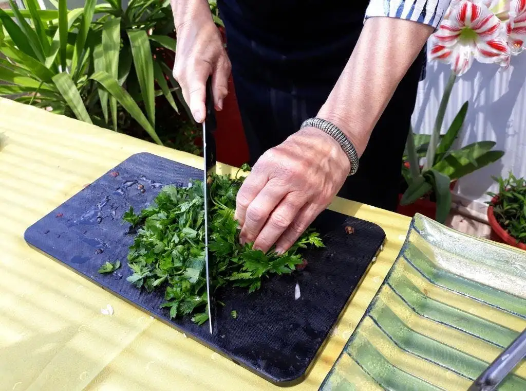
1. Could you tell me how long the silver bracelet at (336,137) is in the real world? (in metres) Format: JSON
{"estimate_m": 0.065}
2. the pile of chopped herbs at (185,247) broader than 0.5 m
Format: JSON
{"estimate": false}
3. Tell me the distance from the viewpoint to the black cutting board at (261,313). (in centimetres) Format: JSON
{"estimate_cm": 58.4}
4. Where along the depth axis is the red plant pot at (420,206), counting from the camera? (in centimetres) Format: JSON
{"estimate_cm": 111.1}
